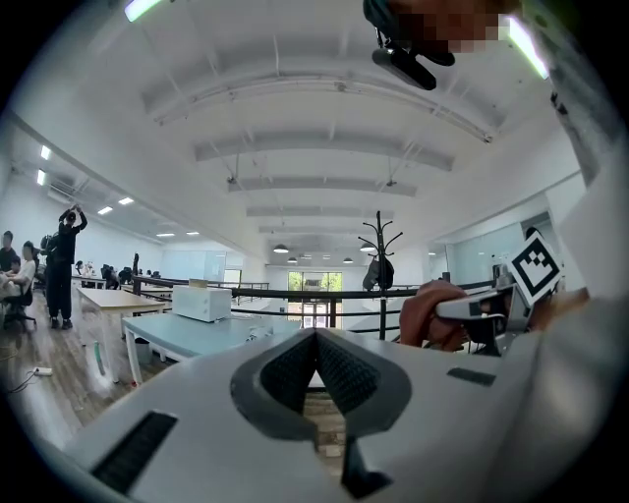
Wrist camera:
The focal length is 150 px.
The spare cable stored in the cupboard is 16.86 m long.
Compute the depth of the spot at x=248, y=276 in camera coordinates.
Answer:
~548 cm
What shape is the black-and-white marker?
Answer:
Square
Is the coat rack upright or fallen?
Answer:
Standing upright
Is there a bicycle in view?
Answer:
No, there is no bicycle in view.
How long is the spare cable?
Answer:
The spare cable is 16.86 m long.
